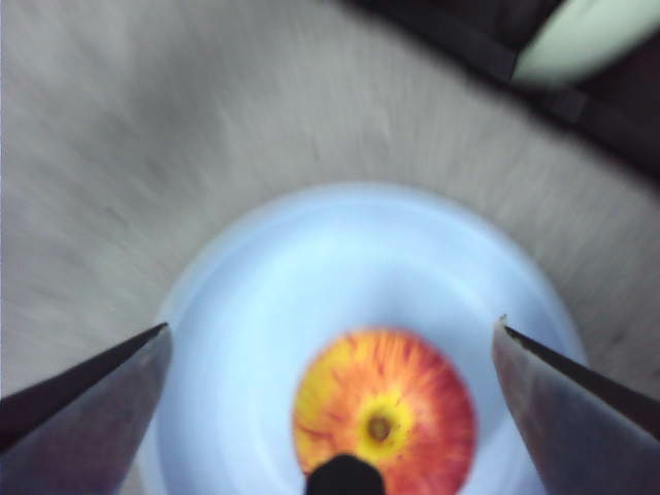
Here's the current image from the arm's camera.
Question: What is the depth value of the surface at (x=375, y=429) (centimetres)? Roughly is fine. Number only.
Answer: 17

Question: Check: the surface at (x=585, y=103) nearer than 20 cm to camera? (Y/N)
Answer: N.

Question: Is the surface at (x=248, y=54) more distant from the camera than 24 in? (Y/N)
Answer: N.

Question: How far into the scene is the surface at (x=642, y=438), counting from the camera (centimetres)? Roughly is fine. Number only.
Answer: 8

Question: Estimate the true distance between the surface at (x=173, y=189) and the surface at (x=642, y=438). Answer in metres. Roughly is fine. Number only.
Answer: 0.25

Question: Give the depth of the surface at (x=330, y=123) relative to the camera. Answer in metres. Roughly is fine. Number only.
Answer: 0.28

